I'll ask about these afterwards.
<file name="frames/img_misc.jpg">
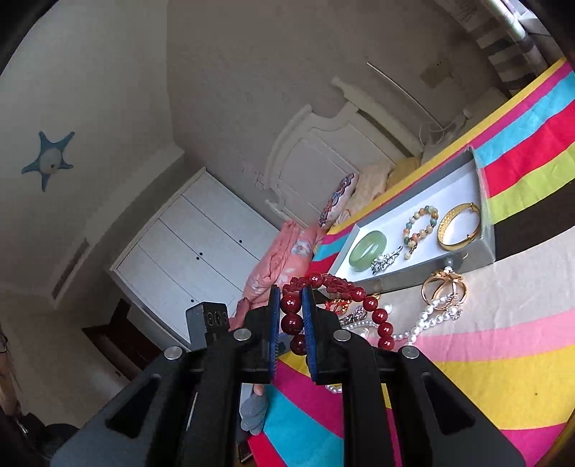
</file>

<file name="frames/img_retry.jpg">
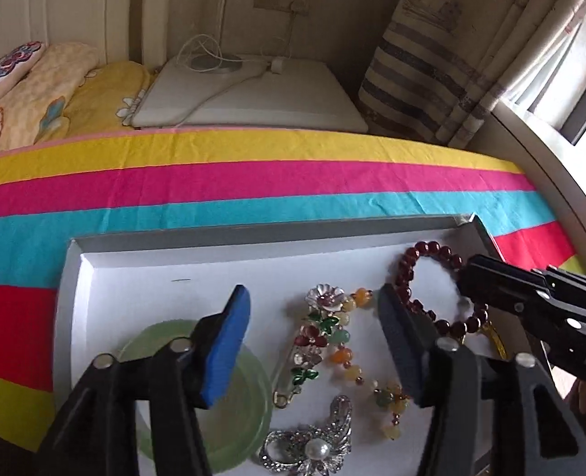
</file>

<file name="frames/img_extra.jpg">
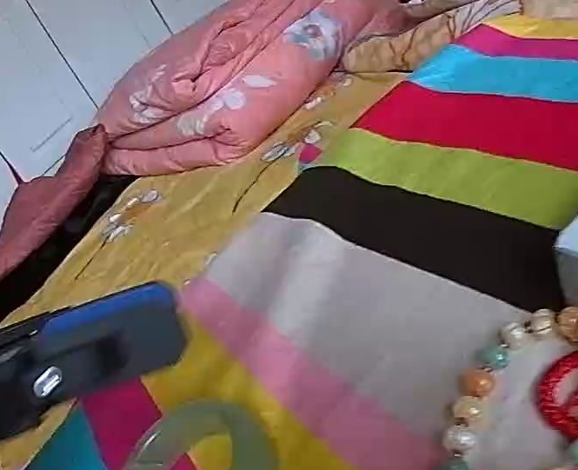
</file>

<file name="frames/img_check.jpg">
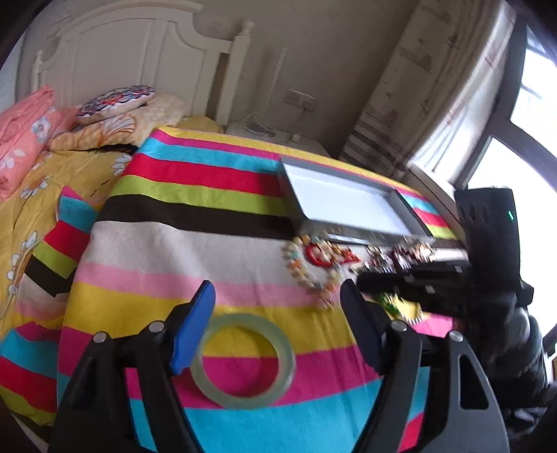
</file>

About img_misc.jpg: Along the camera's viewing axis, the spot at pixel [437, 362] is 0.12 m out.
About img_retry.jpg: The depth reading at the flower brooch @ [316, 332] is 0.14 m.
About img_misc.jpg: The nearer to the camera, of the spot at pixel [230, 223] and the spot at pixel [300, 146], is the spot at pixel [300, 146].
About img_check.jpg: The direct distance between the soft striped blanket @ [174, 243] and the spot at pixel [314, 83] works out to 1.12 m.
